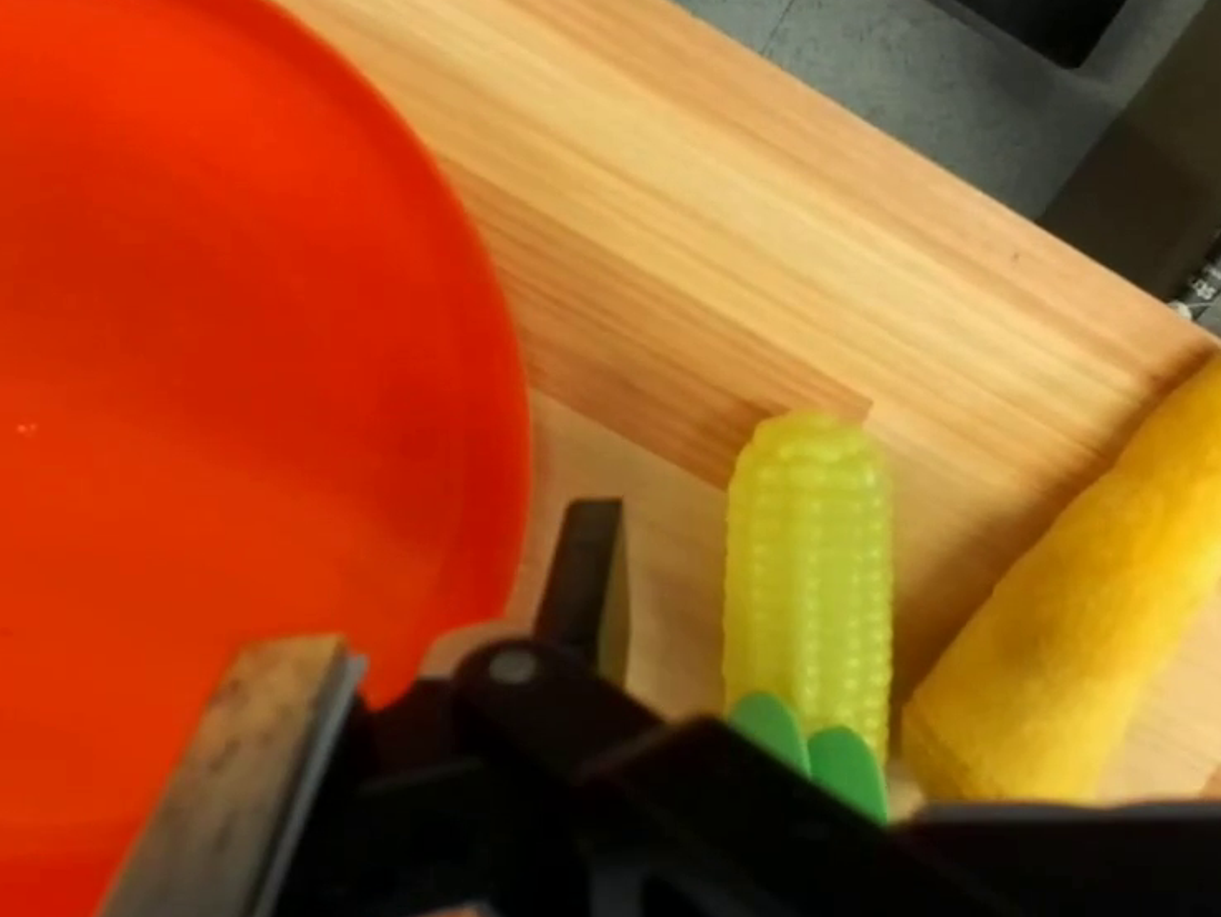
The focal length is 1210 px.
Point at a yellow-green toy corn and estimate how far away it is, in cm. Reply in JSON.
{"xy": [806, 566], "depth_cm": 22.4}
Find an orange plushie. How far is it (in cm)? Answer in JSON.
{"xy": [1104, 601], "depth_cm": 23.4}
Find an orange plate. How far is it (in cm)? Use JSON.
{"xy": [78, 305], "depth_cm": 22.8}
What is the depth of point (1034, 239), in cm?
24.8
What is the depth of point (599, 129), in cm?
23.6
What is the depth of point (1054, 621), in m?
0.23
